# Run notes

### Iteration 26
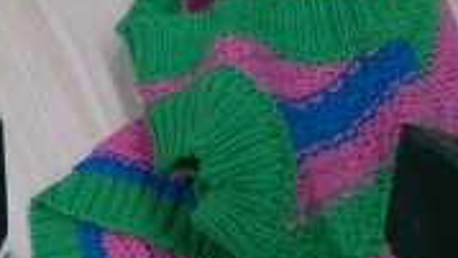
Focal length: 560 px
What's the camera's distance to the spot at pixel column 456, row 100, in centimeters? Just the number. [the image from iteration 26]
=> 18.5

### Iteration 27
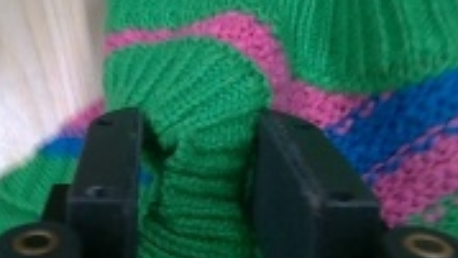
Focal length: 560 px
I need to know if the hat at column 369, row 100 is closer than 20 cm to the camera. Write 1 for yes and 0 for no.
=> 1

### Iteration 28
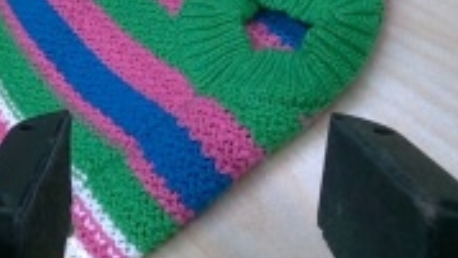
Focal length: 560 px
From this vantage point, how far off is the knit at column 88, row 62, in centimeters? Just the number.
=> 19.2
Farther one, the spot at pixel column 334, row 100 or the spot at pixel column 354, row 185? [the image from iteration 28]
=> spot at pixel column 334, row 100

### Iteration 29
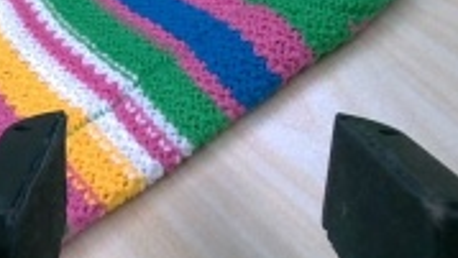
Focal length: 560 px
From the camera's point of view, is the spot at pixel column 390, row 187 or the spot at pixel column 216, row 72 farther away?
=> spot at pixel column 216, row 72
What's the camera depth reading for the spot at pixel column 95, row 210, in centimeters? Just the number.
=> 15.6
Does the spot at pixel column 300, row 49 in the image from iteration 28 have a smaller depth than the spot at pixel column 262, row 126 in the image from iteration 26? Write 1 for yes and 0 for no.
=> 0
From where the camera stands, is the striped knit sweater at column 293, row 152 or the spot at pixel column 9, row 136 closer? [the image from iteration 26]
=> striped knit sweater at column 293, row 152
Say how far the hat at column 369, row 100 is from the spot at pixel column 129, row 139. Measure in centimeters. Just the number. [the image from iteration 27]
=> 4.8
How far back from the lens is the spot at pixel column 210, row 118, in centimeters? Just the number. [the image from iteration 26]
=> 14.4
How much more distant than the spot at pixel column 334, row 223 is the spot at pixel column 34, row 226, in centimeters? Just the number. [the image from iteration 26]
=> 4.8
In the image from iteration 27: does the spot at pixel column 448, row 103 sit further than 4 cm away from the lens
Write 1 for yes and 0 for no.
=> 1
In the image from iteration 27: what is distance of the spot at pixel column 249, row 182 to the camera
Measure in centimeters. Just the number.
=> 10.4
